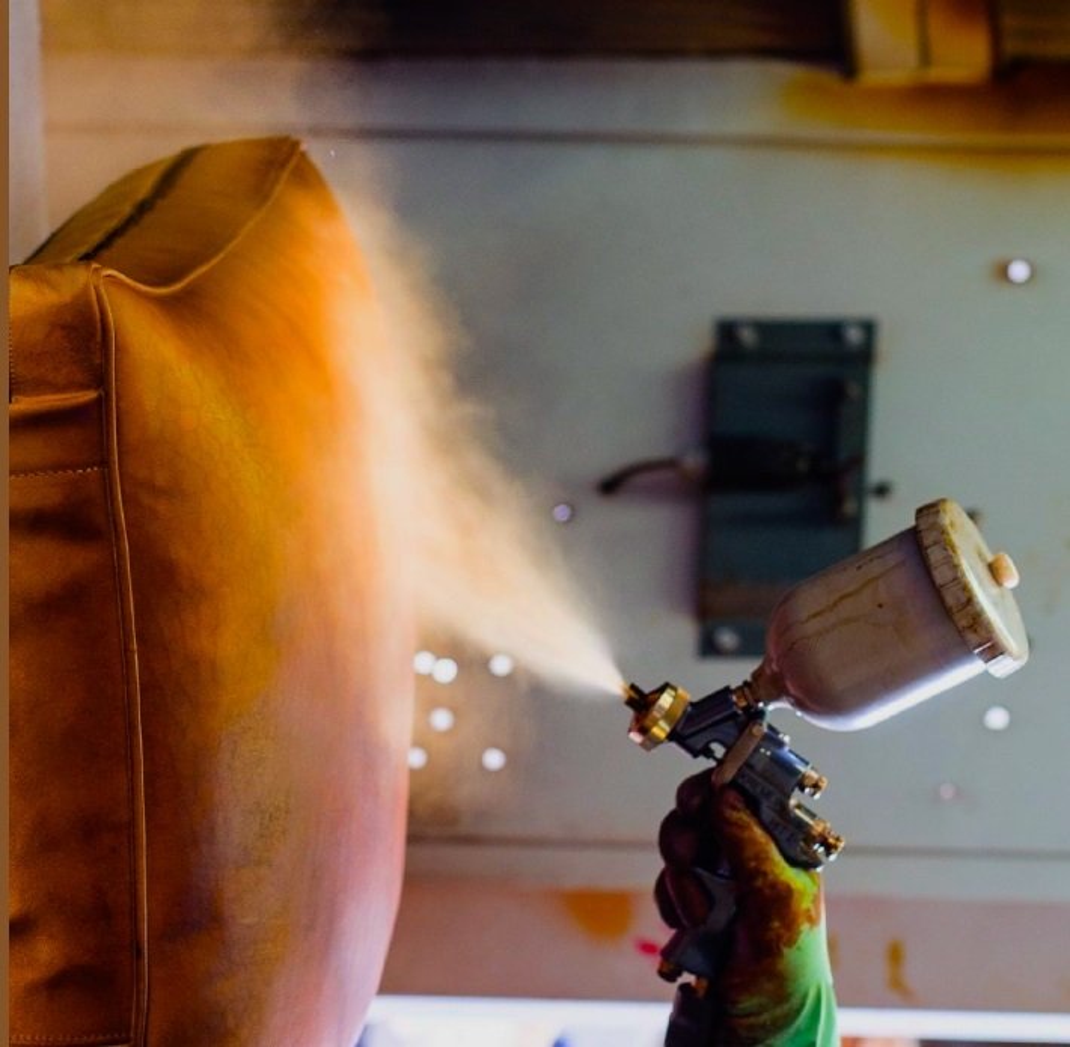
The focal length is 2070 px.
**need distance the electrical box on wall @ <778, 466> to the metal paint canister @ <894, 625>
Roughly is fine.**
About 0.6m

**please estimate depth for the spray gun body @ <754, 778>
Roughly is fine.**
About 1.1m

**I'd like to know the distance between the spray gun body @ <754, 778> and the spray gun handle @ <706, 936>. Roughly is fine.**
About 0.1m

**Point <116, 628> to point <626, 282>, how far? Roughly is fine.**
About 0.8m

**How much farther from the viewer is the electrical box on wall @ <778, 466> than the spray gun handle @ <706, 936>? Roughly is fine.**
About 0.5m

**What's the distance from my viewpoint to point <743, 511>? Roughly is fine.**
About 1.7m

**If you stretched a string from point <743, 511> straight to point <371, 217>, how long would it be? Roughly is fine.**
About 0.4m

